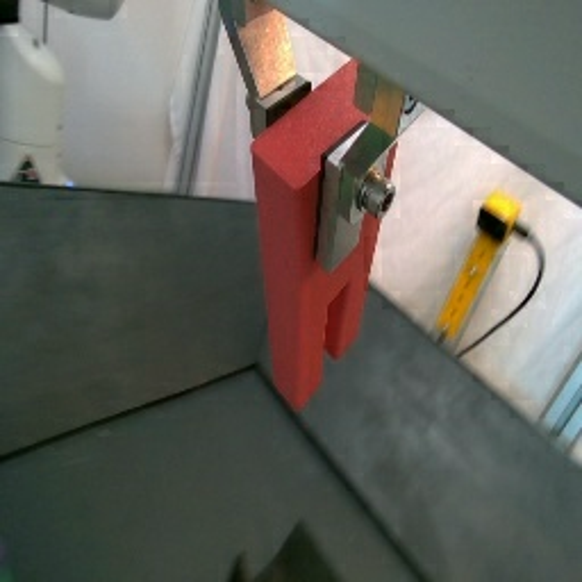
The Euclidean distance from the surface at (35, 437) to the surface at (28, 517) measures 6.3 cm.
The nearer to the camera, of the surface at (35, 437) and the surface at (528, 305), is the surface at (35, 437).
Checking the surface at (28, 517) against the surface at (428, 132), the farther from the camera turns out to be the surface at (428, 132).
The surface at (205, 296) lies at roughly 53.0 cm from the camera.
The depth offset of the surface at (26, 89) relative to the surface at (80, 483) is 12.1 cm.
